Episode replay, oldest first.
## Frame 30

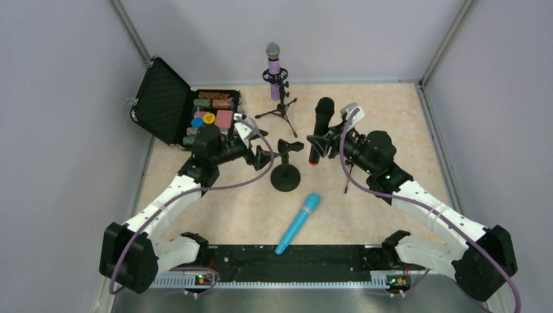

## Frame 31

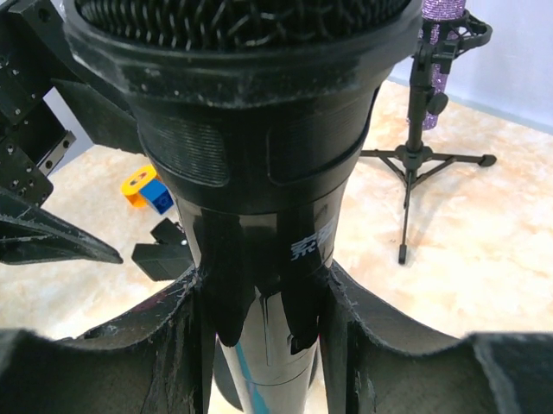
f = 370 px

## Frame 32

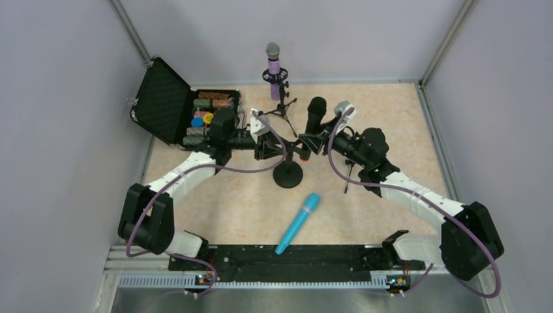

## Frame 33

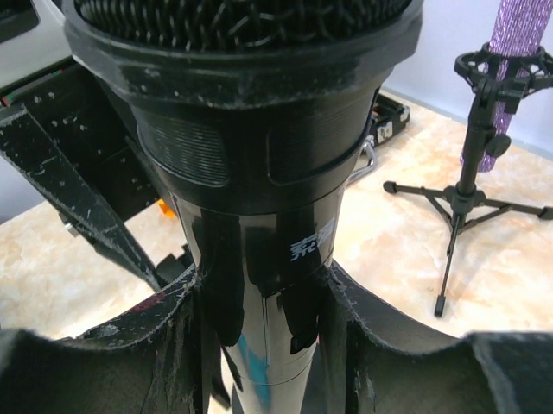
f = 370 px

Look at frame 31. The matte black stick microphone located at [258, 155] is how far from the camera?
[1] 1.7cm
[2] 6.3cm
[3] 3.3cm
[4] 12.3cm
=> 2
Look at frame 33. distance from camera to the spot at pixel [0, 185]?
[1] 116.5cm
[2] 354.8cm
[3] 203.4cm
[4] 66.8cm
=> 4
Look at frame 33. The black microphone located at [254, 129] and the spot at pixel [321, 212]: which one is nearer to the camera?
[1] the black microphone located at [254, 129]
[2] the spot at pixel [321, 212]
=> 1
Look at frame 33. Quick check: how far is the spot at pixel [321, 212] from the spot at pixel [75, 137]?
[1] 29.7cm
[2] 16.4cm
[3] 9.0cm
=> 2
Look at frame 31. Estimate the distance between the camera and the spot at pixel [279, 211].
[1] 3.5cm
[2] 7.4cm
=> 2
